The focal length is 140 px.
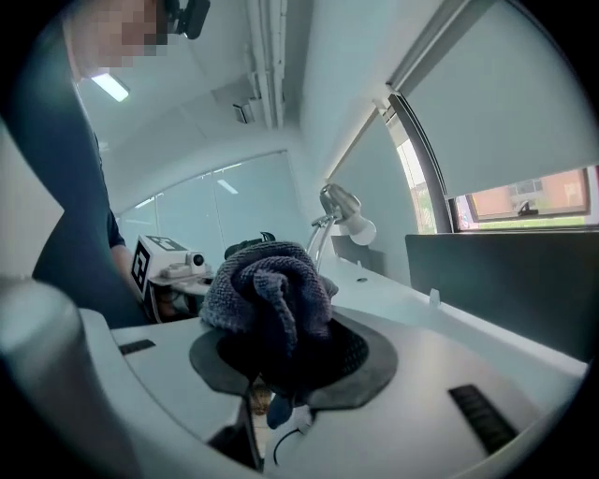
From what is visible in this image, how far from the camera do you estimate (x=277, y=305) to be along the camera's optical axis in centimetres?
7.0

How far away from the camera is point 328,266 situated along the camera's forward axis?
4.471ft

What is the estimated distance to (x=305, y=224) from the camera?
1979 mm

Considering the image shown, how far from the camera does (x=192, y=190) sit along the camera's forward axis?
6.101 feet

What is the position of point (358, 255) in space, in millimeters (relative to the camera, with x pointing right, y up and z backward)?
(465, -144, -1048)

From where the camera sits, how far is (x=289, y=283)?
0.080 metres

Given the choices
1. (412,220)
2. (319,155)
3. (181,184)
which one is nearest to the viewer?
(412,220)

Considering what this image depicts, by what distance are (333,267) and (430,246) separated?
3.131 feet

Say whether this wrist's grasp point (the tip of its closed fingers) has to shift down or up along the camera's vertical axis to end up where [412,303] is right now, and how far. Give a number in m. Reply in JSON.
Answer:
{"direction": "down", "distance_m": 0.208}

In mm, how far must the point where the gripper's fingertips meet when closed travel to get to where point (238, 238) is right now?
2013

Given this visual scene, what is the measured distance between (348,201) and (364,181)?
979mm

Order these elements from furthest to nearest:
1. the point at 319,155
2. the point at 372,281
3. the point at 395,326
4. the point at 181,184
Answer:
the point at 181,184 > the point at 319,155 > the point at 372,281 > the point at 395,326

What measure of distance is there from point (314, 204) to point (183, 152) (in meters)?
2.424

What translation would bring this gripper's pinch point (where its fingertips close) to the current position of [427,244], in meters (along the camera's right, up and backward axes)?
(0.445, 0.028, -0.279)

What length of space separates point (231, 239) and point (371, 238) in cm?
200.9

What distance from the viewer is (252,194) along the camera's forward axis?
75.62 inches

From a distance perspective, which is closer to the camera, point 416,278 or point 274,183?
point 416,278

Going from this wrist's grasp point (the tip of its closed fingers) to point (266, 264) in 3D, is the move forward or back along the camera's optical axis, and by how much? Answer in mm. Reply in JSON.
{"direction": "back", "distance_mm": 29}

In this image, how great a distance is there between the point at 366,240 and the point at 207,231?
7.317ft

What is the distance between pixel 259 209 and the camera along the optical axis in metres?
1.932

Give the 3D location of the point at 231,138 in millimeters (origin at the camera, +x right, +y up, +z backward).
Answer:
(-1088, 1589, -1873)

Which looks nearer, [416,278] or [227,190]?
[416,278]

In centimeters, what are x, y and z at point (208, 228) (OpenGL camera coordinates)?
(-135.7, 13.1, -189.2)

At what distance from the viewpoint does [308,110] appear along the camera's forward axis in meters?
1.366

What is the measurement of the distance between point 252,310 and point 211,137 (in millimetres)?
2855

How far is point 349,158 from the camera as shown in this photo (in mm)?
1110

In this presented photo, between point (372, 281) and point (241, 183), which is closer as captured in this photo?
point (372, 281)
